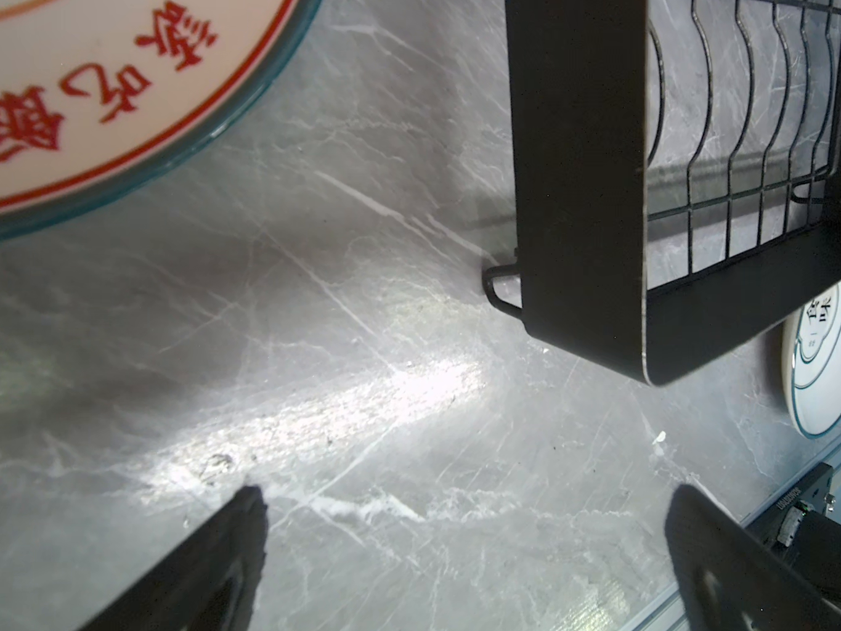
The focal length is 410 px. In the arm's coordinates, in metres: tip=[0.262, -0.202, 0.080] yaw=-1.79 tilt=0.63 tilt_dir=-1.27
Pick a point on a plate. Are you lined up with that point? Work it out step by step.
Plate: at (92, 36)
Spot straight below the gripper: (364, 395)
Gap right in the picture ≈ -0.062 m
Gap up in the picture ≈ 0.100 m
Picture right, in the arm's axes = (cos(yaw), sin(yaw)) = (cos(-1.79), sin(-1.79)) = (-0.217, -0.976)
Picture up, in the arm's axes = (-sin(yaw), cos(yaw)) = (0.976, -0.217)
Move = gap right × picture right + gap up × picture up = -0.062 × (-0.217, -0.976) + 0.100 × (0.976, -0.217) = (0.111, 0.039) m
Target = tip + move = (0.262, -0.202) + (0.111, 0.039) = (0.373, -0.163) m
Distance to move = √(0.111² + 0.039²) = 0.118 m
Lined up (within 0.02 m)? 0.118 ≥ 0.02, so no
